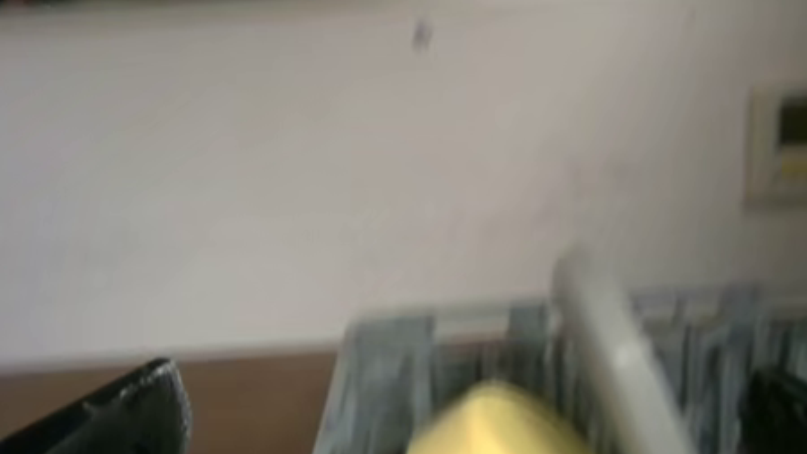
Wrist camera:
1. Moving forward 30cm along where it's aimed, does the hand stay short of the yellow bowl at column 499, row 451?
No.
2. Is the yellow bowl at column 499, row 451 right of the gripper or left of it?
Right.
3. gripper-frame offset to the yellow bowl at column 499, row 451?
Right 1.8cm; down 17.0cm; forward 13.3cm.
